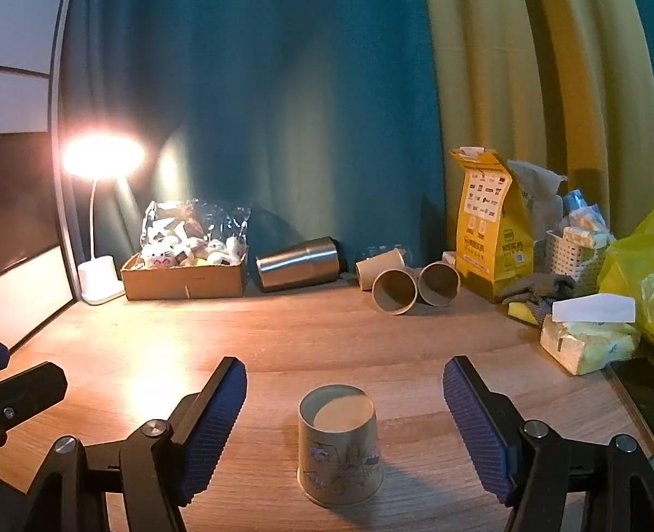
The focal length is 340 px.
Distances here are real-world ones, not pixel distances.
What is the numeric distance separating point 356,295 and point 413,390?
28.5 centimetres

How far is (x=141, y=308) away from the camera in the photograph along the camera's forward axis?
575 mm

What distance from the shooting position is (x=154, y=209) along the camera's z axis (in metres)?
0.64

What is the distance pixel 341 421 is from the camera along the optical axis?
209 mm

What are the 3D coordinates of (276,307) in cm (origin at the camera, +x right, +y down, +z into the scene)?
(-8.7, 7.1, 57.5)

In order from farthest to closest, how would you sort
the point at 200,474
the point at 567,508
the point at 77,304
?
1. the point at 77,304
2. the point at 567,508
3. the point at 200,474

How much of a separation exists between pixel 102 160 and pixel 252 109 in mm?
322

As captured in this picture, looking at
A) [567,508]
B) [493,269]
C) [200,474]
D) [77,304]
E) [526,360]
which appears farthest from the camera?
[77,304]

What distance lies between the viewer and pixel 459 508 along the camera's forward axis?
19.7 cm

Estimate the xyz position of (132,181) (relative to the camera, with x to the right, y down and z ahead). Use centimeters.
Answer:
(-41.8, -18.2, 62.3)

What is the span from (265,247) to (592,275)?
2.134 ft

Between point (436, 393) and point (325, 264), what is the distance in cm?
35.6

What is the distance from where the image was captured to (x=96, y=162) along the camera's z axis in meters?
0.53

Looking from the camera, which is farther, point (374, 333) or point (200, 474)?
point (374, 333)

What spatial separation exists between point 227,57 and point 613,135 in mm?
855

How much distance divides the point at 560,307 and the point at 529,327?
0.10 m

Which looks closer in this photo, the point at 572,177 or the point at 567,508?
the point at 567,508

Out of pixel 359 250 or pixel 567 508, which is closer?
pixel 567 508

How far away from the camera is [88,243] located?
639 mm

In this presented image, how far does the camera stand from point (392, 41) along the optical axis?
58.1 centimetres

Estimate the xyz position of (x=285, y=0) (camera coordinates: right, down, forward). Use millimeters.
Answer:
(-94, -547, 538)

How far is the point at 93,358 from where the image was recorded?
0.41m

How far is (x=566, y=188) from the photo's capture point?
546mm
